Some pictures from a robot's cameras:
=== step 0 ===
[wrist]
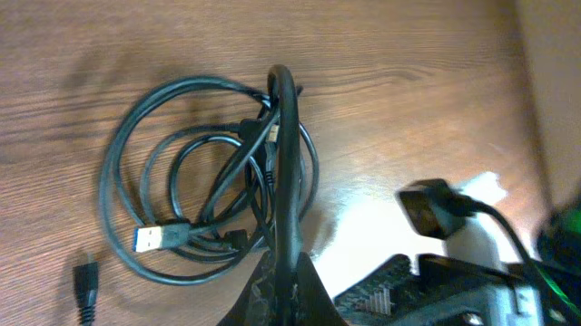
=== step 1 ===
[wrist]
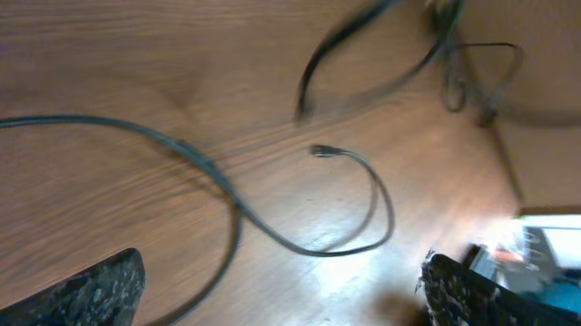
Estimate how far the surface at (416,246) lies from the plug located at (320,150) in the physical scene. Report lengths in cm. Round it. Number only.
24
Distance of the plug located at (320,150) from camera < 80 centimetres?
Yes
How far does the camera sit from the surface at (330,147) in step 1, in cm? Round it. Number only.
41
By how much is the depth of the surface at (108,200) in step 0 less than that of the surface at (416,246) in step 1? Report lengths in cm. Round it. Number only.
26
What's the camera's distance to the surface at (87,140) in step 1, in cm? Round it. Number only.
24
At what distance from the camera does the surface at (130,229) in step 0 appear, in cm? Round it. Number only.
23
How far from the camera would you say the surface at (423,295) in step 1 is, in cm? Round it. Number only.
46
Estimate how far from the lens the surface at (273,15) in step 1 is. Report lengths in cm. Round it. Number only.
40
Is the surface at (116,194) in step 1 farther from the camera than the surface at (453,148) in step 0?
No
